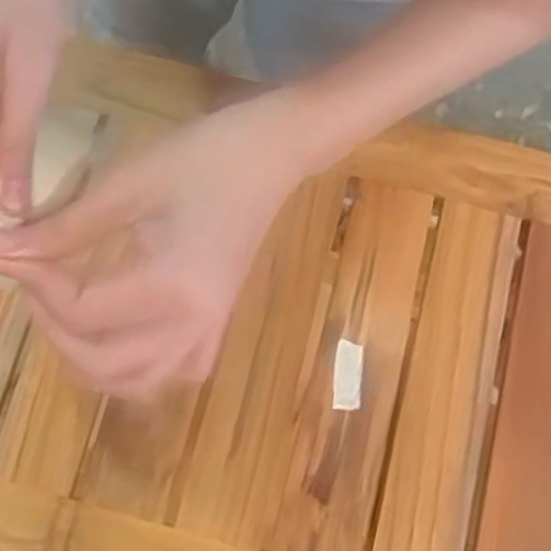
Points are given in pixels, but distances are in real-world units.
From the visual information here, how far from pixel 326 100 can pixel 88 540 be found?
26.1 cm

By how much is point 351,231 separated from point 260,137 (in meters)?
0.172

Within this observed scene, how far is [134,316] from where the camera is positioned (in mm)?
304

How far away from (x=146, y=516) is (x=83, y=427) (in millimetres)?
57

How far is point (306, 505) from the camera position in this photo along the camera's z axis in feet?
1.471

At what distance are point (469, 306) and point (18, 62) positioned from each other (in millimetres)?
283

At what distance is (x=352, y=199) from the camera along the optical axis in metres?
0.486

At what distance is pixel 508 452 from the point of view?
45.9cm

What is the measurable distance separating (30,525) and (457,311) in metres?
0.257

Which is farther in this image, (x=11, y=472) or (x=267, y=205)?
(x=11, y=472)

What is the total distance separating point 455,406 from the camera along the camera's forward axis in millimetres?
463

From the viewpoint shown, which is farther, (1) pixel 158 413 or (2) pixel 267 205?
(1) pixel 158 413

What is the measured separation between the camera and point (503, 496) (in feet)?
1.488

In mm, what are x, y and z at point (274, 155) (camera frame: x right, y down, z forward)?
(0, -47, 323)

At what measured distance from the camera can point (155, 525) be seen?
44.3 cm

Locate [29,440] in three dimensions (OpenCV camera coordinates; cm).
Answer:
(-13.2, 8.8, 44.9)

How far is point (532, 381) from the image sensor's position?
1.537ft

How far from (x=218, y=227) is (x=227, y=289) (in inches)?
0.96

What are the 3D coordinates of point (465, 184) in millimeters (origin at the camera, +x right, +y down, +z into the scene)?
(111, -54, 489)

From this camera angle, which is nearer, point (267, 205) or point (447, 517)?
point (267, 205)

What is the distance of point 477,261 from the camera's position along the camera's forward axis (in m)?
0.481
